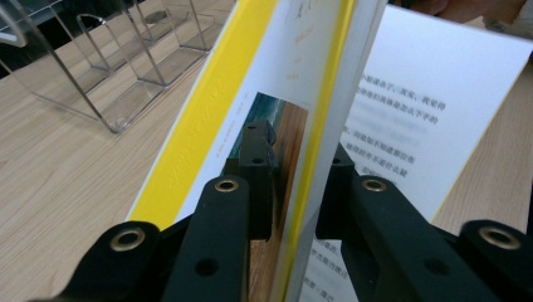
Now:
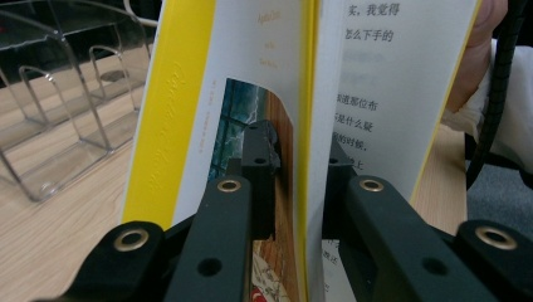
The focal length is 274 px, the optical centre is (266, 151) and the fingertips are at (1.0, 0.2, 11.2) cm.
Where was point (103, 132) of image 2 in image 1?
[157, 70]
